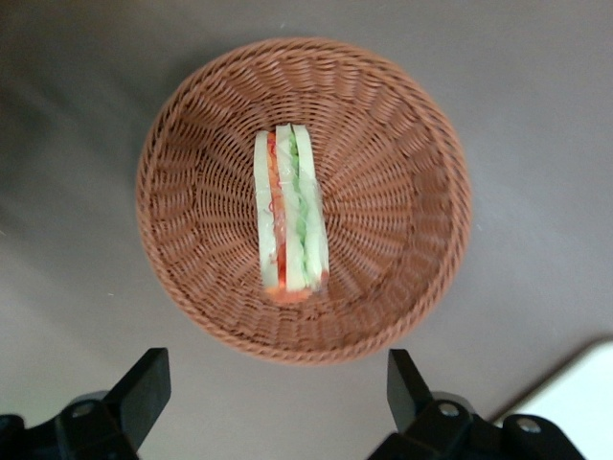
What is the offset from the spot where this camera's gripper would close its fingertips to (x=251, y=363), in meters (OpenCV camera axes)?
(-0.056, 0.100, 0.275)

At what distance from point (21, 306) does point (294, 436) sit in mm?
367

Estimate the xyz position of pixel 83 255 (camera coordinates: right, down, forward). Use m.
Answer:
(-0.252, 0.023, 0.413)

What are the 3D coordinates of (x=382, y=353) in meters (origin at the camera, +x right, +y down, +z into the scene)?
(0.083, 0.133, 0.419)

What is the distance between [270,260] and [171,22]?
24.0cm

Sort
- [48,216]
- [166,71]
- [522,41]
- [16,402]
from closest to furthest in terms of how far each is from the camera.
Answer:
[522,41] < [166,71] < [48,216] < [16,402]

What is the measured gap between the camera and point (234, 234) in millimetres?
380

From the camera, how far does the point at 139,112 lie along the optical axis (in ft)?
1.185

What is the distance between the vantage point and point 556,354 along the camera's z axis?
401 mm

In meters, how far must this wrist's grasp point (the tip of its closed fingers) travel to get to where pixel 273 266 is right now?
0.112

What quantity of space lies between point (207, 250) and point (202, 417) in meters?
0.230

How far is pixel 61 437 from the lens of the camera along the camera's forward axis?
3.68 inches

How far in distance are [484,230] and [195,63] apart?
1.049 feet

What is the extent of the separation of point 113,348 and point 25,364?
0.409 feet

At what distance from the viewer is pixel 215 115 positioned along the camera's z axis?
0.337 m

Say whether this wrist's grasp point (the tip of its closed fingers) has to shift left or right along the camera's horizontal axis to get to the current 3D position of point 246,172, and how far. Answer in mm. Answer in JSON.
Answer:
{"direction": "left", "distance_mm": 48}

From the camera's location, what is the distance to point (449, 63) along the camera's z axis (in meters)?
0.326

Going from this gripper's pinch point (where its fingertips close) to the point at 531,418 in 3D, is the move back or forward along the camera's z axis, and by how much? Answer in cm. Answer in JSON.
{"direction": "back", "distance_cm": 6.7}

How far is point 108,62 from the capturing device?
349mm

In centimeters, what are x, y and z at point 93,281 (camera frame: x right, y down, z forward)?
(-24.7, 5.3, 42.3)

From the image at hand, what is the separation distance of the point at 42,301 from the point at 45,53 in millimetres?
273

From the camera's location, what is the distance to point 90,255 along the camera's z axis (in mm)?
413

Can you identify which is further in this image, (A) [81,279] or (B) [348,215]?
(A) [81,279]

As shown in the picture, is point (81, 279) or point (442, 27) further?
point (81, 279)

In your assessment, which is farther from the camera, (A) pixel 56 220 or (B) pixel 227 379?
(B) pixel 227 379

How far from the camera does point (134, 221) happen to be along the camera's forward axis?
15.60 inches

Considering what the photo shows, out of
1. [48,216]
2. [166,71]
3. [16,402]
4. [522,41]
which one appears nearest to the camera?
[522,41]
